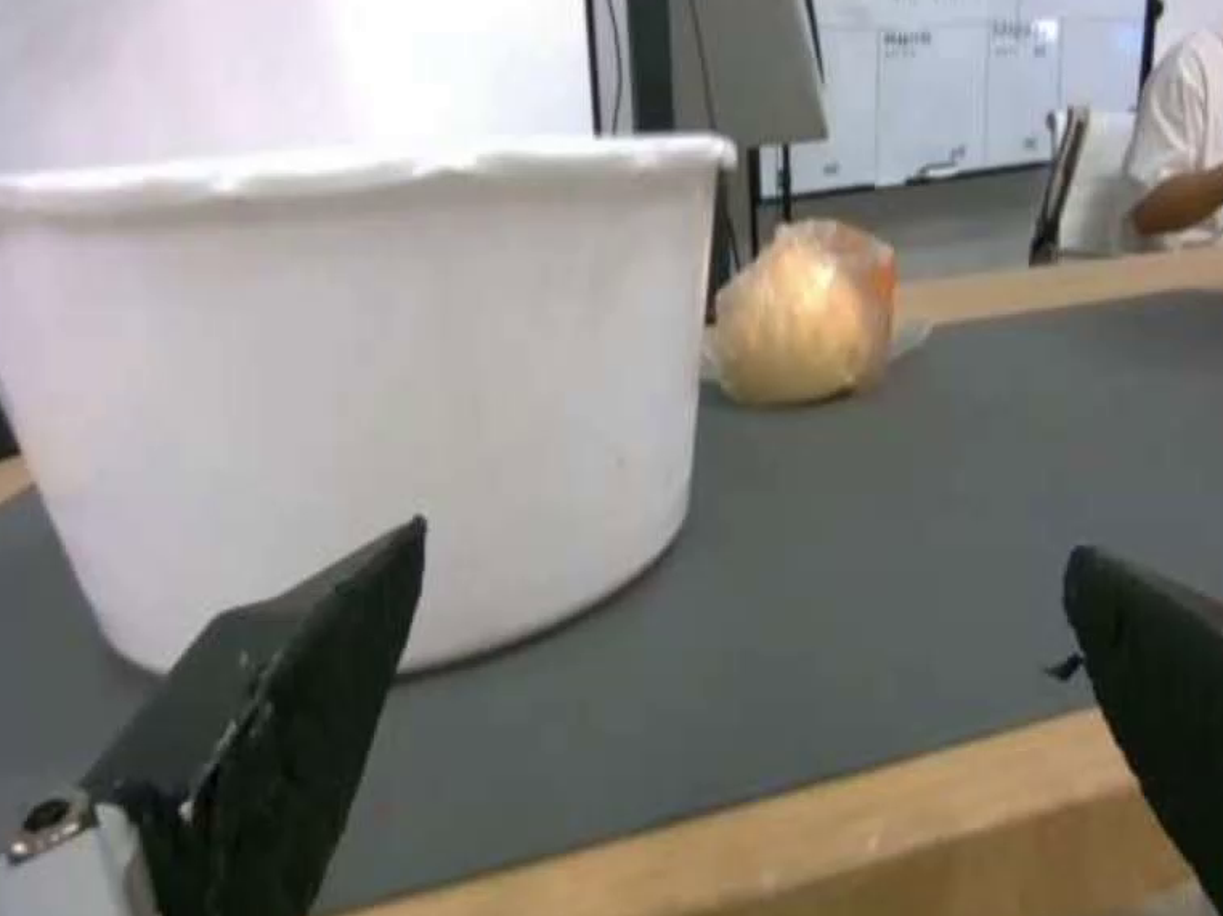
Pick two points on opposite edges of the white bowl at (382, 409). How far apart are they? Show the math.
Actual span ≈ 18.2 cm
Edges: (17, 430), (696, 392)
Span in the image = √((696 - 17)² + (430 - 392)²) = 680 px
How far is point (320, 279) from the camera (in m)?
0.173
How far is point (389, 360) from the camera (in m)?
0.185
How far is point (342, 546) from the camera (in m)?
0.202
